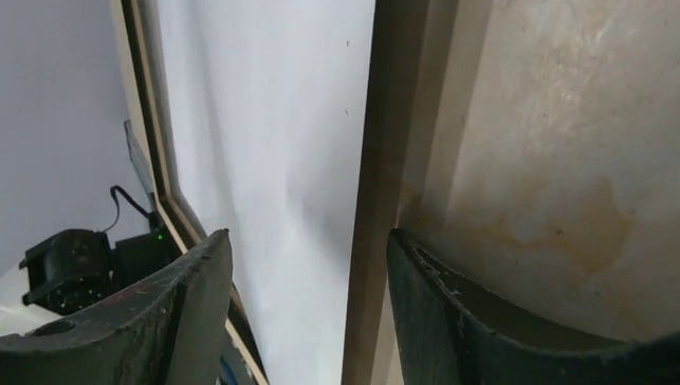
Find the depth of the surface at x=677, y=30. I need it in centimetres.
Approx. 7.1 cm.
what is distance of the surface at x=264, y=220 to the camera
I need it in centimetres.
Approx. 24.4 cm.
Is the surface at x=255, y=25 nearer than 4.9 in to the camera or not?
No.
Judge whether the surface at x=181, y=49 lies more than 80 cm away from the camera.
No.
